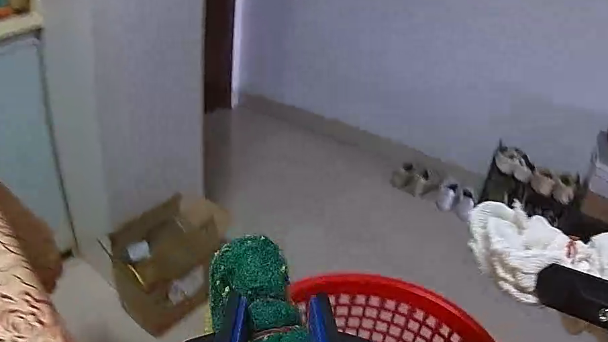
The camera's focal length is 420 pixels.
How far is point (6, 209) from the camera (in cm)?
44.5
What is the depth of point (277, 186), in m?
1.704
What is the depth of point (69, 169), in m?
1.022
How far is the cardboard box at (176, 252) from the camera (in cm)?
112.5
